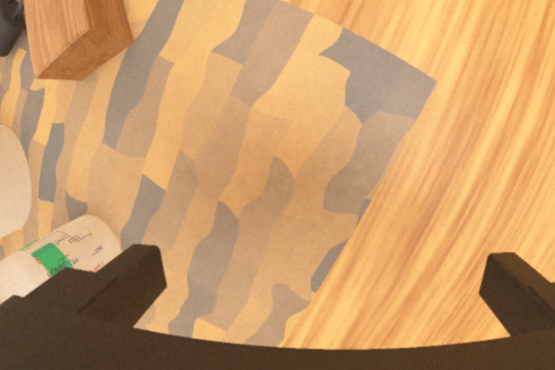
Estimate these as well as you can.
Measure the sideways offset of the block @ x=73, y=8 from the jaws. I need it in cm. Left 11.2 cm.
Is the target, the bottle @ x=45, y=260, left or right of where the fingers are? Left.
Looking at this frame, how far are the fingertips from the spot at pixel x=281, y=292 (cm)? 8.2 cm.
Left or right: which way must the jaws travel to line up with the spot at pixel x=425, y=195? Right.
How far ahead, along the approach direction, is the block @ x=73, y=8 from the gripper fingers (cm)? 2.0 cm.
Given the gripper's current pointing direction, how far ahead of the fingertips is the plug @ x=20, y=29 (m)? 0.052 m.
